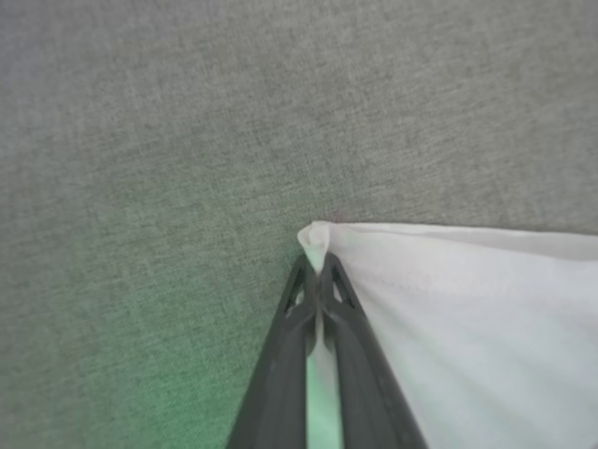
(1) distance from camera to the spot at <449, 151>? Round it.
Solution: 10 cm
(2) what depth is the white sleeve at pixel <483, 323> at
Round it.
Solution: 10 cm
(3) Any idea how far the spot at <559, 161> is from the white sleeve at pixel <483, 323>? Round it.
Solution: 6 cm
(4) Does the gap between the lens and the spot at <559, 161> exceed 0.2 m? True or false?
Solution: false
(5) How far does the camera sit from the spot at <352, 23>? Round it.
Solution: 10 cm
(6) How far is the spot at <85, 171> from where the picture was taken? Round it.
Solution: 10 cm
